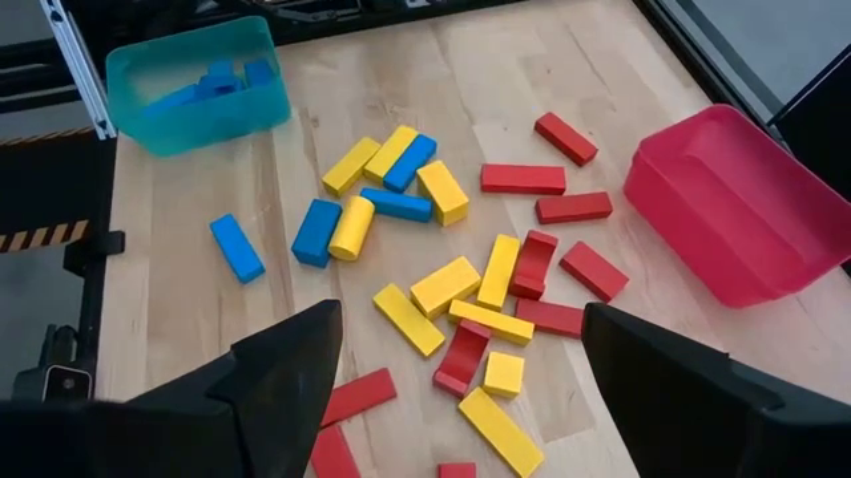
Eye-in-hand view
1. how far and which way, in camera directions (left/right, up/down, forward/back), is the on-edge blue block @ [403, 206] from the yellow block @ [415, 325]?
Left 0.013 metres, up 0.113 metres and forward 0.049 metres
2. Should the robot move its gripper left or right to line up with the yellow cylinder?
Left
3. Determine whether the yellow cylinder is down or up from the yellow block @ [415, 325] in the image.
Up
